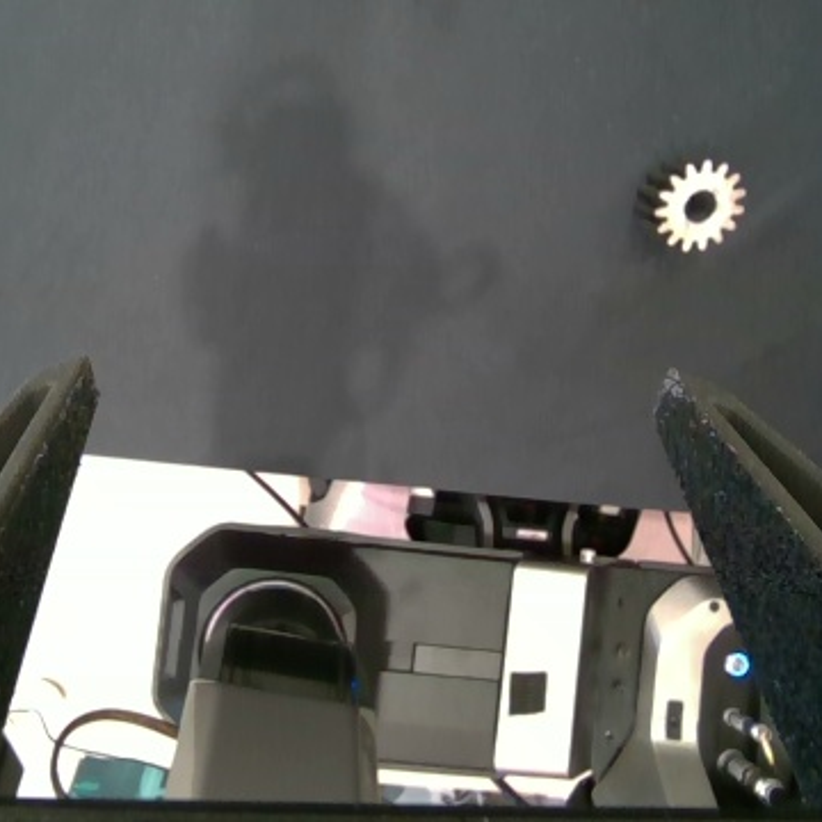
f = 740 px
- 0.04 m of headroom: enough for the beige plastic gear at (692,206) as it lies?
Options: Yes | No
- Yes
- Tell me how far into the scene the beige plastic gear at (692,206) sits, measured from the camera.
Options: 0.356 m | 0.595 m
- 0.356 m
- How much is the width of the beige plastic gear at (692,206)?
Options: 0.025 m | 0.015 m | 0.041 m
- 0.041 m
